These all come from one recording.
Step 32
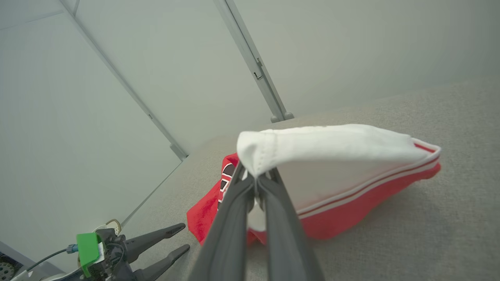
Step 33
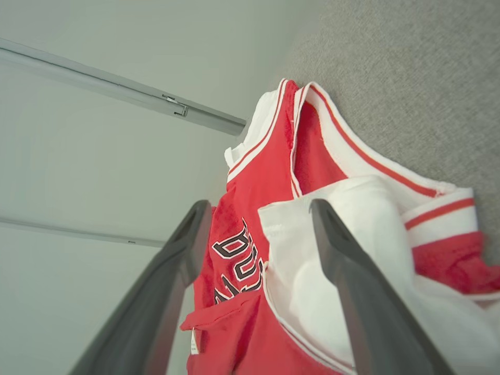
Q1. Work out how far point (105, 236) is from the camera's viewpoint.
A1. 108.9 cm.

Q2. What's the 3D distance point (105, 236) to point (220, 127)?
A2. 75.7 cm.

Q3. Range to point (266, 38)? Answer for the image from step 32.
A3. 59.3 cm.

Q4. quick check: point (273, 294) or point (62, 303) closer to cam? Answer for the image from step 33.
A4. Point (273, 294).

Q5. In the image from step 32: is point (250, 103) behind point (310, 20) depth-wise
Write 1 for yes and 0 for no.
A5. 1

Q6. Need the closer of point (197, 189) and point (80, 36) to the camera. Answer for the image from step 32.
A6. Point (197, 189).

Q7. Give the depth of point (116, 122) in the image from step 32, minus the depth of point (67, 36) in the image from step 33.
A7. 50.3 cm.

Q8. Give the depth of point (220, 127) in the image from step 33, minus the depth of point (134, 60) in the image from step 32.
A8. -15.9 cm.

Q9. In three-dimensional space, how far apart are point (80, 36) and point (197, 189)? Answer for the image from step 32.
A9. 103.8 cm.

